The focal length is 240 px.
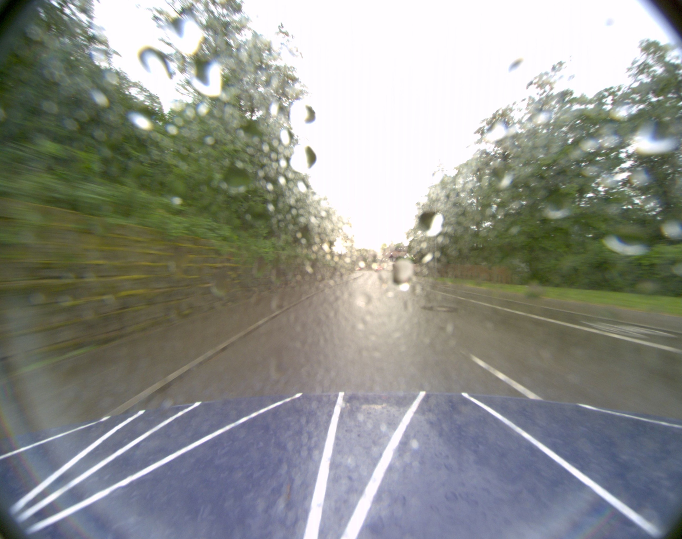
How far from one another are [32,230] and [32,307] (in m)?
1.46

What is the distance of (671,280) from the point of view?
10.4 m

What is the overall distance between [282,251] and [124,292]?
14172 millimetres

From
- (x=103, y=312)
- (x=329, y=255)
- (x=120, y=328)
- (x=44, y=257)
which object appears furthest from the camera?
(x=329, y=255)

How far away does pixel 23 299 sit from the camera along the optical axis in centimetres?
377

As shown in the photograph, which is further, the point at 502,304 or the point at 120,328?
the point at 502,304

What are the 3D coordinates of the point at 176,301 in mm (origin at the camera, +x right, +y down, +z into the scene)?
(-4737, 840, 6842)

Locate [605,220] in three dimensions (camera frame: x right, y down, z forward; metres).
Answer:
(20.63, -4.01, 18.77)

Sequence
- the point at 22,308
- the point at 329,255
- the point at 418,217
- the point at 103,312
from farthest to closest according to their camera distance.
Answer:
the point at 418,217 > the point at 329,255 > the point at 103,312 > the point at 22,308

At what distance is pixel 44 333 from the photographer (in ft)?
12.9

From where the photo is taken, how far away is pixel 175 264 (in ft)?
24.5

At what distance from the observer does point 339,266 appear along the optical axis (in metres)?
37.5

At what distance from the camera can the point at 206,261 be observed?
897cm

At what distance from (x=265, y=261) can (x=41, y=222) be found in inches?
372

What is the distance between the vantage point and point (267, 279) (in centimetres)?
1406

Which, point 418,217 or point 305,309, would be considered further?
point 418,217

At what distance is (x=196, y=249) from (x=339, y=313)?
5.85m

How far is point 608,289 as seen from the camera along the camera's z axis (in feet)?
41.9

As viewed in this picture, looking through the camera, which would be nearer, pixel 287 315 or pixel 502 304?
pixel 287 315

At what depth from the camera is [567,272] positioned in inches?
592

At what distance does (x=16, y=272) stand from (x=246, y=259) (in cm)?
851

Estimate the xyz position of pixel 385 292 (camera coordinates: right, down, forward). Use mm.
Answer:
(3175, 1486, 17567)

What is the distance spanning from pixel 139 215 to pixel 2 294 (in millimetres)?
4144
